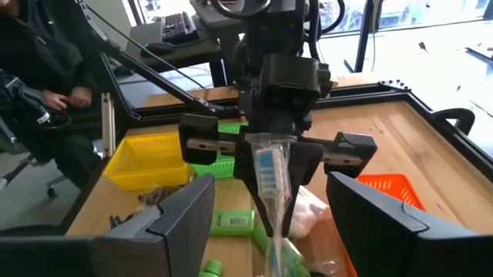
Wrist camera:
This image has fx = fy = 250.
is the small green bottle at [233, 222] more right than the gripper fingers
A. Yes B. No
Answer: B.
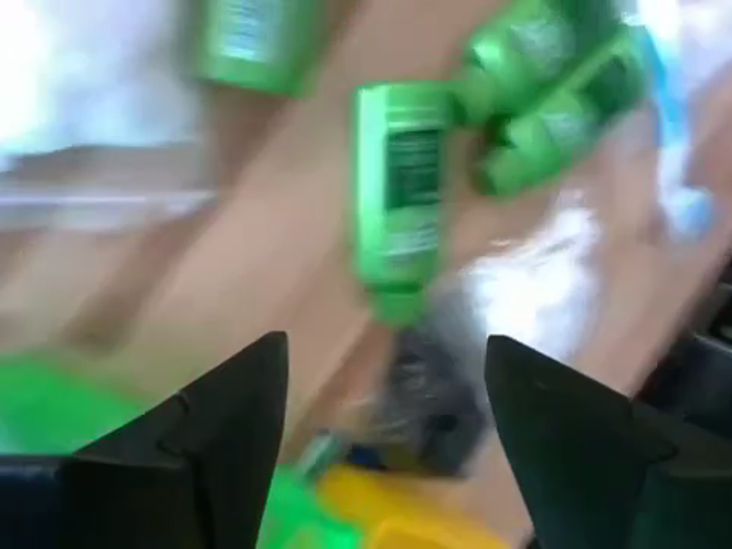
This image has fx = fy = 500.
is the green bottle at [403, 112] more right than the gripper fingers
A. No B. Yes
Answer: B.
